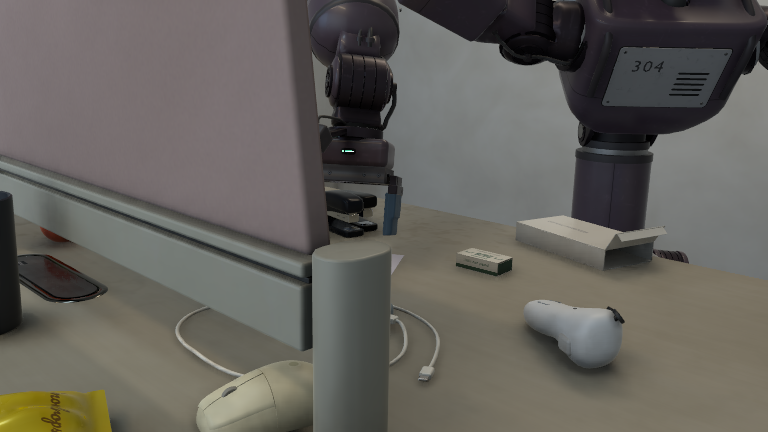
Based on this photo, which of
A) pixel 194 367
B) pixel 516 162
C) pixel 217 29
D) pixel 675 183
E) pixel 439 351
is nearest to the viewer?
pixel 217 29

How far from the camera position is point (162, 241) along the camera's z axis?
513mm

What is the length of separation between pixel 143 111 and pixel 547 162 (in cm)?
280.4

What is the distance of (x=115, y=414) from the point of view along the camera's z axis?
1.605 ft

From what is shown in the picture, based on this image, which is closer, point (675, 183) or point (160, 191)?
point (160, 191)

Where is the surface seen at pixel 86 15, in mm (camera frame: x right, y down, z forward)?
(-252, -170, 572)

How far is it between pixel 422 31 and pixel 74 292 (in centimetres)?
306.6

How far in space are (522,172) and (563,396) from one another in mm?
2808

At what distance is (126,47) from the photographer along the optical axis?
53.1 cm

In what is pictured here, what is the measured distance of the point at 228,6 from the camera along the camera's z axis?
16.85 inches

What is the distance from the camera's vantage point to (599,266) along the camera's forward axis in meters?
0.850

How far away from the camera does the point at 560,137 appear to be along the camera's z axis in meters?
3.092

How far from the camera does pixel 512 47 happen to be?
1.233 metres

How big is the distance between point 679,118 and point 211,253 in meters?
1.115

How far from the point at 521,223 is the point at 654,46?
466 millimetres

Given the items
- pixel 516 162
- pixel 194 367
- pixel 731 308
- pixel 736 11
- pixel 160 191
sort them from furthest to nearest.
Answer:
pixel 516 162 > pixel 736 11 > pixel 731 308 > pixel 194 367 > pixel 160 191

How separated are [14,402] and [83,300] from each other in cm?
30.4

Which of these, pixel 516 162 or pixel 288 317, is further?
pixel 516 162

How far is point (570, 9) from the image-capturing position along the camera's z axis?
1213mm

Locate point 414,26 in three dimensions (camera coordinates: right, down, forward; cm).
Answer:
(16.2, -100.9, 359.1)

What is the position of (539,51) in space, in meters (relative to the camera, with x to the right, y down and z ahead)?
(0.283, -0.299, 1.227)

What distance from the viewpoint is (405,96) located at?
146.10 inches
